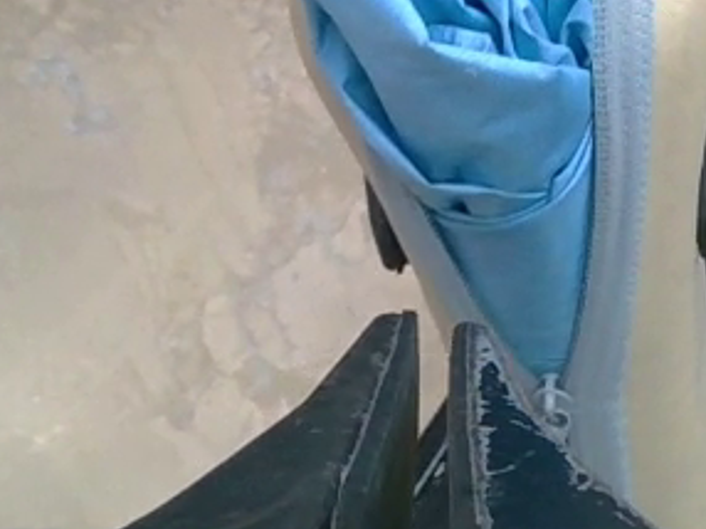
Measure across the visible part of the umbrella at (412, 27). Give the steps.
Actual span ~ 3.9 cm
Opposite edges: (304, 39), (589, 9)
Span in pixels = sqrt((589 - 304)**2 + (39 - 9)**2) = 287 px
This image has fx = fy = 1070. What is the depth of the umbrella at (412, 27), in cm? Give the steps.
Distance from the camera = focal length * actual span / span in pixels = 1070 * 3.9 / 287 = 14.5 cm
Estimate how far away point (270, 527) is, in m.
0.08
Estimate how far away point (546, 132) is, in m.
0.14
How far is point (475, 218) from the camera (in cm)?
15.0
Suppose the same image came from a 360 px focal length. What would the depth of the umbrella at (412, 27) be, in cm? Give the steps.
Distance from the camera = focal length * actual span / span in pixels = 360 * 3.9 / 287 = 4.9 cm
